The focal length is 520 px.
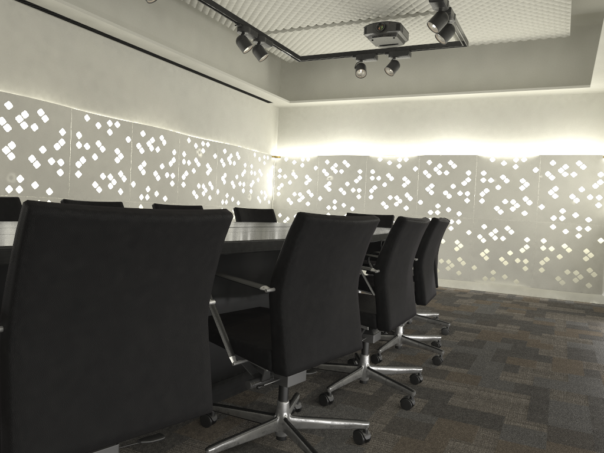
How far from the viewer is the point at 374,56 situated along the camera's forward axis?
4.26 m

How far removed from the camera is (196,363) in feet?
3.67

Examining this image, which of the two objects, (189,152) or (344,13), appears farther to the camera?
(189,152)

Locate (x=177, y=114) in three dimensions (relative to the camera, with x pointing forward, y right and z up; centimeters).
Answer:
(488, -116, 104)

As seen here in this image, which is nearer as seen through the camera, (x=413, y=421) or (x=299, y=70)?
(x=413, y=421)

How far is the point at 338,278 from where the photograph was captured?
1.57 metres

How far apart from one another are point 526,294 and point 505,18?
105 inches

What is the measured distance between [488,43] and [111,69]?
140 inches

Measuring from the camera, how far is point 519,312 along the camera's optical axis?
14.2 feet

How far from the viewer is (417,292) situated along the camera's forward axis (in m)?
2.64

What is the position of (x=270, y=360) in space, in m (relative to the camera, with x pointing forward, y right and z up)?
(1.44, -0.09, -0.37)

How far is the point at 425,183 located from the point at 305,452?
445cm

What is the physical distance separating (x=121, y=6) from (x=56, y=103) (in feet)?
3.47

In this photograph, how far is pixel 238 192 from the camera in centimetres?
576

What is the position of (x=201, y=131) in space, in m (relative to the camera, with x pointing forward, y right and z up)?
(5.21, -1.00, 0.95)

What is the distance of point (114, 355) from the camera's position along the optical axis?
96 centimetres

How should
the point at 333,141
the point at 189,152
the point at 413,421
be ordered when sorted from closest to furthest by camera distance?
1. the point at 413,421
2. the point at 189,152
3. the point at 333,141

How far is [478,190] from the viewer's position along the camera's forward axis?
5.37m

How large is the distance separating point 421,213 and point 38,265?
5.10m

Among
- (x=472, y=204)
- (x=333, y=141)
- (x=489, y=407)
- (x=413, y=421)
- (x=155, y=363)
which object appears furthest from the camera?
(x=333, y=141)

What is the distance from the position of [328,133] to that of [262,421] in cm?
491

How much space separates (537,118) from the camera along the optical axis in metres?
5.25

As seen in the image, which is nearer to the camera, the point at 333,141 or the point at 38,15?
the point at 38,15
